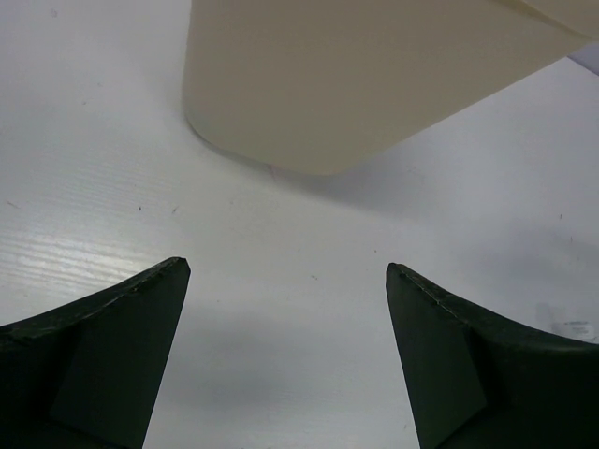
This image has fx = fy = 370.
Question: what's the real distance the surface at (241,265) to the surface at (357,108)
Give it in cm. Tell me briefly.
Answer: Roughly 17.1 centimeters.

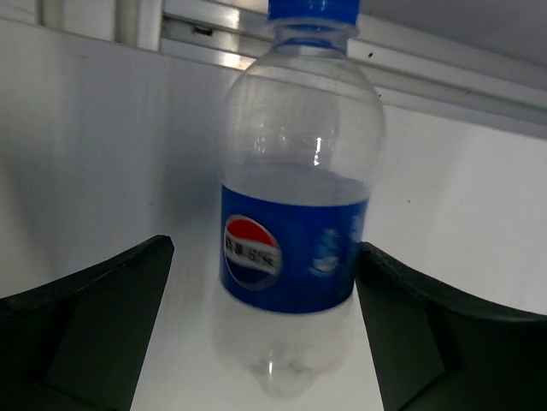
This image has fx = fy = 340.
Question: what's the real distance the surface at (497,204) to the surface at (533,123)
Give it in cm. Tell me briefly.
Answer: Roughly 5.9 centimeters.

